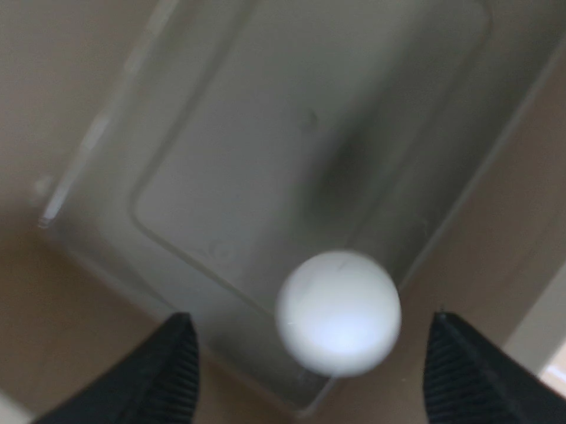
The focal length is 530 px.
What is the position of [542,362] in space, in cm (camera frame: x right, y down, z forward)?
(8.1, 4.7, 16.5)

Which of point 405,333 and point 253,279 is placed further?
point 253,279

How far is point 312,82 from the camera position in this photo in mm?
258

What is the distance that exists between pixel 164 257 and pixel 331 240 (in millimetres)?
85

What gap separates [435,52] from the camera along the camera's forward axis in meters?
0.25

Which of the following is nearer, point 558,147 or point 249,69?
point 558,147

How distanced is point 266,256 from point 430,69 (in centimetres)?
11.9

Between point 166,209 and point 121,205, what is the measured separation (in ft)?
0.08

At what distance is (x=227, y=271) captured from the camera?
0.874 feet

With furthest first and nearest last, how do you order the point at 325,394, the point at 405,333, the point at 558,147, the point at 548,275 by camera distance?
1. the point at 325,394
2. the point at 405,333
3. the point at 558,147
4. the point at 548,275

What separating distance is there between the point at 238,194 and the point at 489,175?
120 mm

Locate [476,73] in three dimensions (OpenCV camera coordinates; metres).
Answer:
(0.091, -0.065, 0.249)

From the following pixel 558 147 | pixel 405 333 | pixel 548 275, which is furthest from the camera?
pixel 405 333

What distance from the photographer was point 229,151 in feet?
0.87

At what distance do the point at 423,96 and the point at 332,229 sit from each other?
77mm

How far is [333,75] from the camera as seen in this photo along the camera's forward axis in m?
0.26

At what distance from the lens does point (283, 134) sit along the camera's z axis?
0.26 metres

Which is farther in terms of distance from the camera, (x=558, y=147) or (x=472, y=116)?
(x=472, y=116)

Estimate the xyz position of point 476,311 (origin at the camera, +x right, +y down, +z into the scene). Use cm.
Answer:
(7.1, 3.7, 19.5)

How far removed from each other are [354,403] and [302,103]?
0.467 ft

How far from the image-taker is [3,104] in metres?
0.20

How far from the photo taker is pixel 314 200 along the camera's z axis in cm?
26.0

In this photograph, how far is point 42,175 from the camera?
0.25 meters
